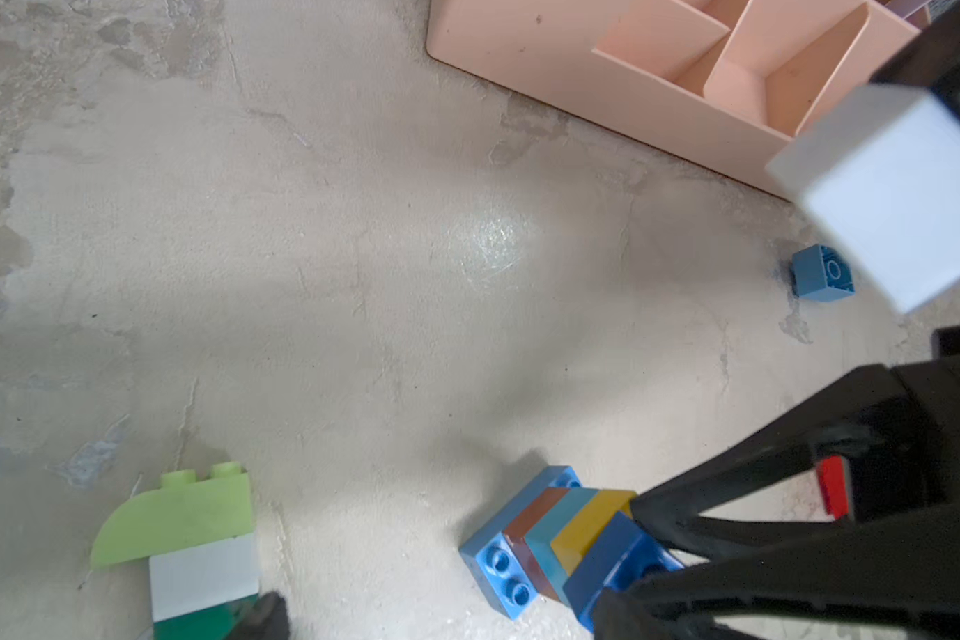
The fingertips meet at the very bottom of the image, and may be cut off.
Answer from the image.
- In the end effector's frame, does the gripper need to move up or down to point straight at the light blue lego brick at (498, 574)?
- Down
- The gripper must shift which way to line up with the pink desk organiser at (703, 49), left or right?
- Right
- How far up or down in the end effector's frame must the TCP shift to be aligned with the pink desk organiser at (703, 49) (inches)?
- Up: 4.4 inches
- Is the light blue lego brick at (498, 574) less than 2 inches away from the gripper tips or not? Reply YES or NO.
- NO
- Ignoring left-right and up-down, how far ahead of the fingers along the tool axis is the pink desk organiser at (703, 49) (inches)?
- 9.6 inches
